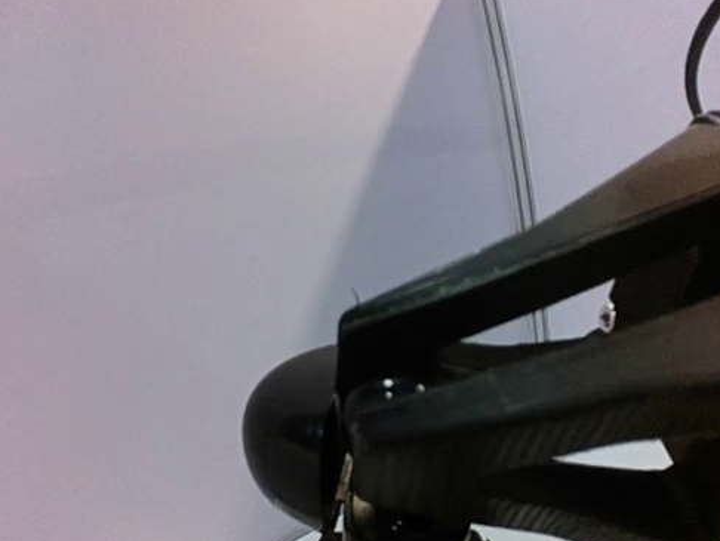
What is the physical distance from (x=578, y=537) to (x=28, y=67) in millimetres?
584

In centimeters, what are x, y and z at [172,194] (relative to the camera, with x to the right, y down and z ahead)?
(-20.9, -8.5, 53.4)

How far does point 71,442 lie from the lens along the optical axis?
46.1 cm

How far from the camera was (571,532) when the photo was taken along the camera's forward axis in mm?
65

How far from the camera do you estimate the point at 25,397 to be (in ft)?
1.421

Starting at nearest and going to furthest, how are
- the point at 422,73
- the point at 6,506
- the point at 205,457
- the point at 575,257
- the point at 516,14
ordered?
the point at 575,257
the point at 6,506
the point at 205,457
the point at 422,73
the point at 516,14

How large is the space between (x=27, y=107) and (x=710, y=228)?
566 millimetres

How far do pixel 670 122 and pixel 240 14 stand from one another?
642 mm

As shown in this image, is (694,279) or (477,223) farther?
(477,223)

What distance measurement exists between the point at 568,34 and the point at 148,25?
0.666 meters

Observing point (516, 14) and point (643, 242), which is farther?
point (516, 14)

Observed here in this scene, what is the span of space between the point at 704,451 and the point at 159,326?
540mm

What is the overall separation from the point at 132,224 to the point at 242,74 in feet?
0.738

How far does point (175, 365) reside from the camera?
1.759ft

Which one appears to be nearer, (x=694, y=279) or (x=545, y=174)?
(x=694, y=279)

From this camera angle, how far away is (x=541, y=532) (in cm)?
6.5

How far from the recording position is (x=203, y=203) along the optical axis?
1.829 feet

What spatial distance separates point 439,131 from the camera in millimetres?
789

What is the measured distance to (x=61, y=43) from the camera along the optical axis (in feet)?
1.457

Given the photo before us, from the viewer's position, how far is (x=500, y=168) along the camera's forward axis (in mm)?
887

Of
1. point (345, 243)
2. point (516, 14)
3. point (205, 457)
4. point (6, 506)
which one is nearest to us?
point (6, 506)

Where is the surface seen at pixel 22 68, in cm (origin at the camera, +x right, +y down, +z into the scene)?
(-35.5, -21.2, 42.2)

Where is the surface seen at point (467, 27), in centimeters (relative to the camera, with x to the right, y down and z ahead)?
(18.9, -44.5, 83.5)
